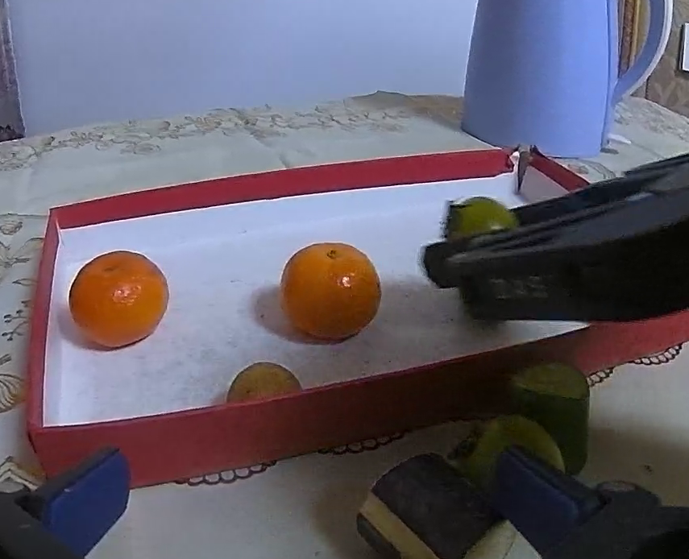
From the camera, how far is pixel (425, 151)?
Looks like 52.3cm.

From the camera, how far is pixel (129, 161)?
Looks like 47.8cm.

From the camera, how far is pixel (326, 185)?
Looks like 36.3cm.

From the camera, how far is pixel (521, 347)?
Looks like 20.9cm.

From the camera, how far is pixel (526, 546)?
Looks like 16.8cm.

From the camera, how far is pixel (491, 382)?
Looks like 21.4cm.

